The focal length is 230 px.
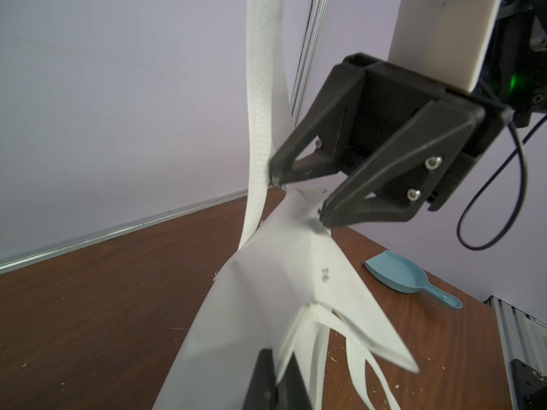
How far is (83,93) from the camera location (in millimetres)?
376

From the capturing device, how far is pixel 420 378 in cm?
34.4

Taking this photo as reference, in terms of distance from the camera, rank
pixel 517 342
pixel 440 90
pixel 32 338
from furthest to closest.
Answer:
1. pixel 517 342
2. pixel 32 338
3. pixel 440 90

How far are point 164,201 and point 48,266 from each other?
24.1 centimetres

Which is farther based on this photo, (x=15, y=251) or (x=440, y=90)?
(x=15, y=251)

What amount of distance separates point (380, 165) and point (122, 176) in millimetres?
509

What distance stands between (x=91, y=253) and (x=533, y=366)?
2.789 ft

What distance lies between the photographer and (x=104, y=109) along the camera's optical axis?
405 mm

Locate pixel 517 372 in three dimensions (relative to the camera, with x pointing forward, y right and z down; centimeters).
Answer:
(38.1, 43.3, 27.8)

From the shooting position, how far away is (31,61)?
12.66 inches

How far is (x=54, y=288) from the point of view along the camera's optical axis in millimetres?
349

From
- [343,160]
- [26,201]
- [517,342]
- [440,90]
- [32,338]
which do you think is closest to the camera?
[440,90]

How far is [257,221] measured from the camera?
132 millimetres

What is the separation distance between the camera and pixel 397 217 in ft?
0.437

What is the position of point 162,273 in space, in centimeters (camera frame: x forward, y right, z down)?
(41.1, -20.1, 11.7)

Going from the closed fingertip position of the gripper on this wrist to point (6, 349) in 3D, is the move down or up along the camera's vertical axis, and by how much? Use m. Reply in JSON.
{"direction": "down", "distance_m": 0.107}

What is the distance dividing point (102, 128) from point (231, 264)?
435 mm

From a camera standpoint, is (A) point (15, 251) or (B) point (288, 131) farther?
(A) point (15, 251)

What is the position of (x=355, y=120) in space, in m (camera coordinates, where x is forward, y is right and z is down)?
(0.155, 0.055, -0.052)

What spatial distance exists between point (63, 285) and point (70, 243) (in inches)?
4.00

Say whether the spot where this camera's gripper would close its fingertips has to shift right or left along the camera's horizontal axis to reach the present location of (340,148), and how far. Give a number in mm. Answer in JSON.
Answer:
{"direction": "right", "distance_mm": 44}

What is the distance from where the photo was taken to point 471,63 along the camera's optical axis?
0.119 m

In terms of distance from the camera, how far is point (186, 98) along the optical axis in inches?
20.12

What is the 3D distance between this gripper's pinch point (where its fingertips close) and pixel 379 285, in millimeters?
498

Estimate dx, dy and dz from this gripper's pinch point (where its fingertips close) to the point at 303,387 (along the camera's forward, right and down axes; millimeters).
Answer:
(-24, 8, -4)

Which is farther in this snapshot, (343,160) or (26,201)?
(26,201)

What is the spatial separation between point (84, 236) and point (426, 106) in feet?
1.862
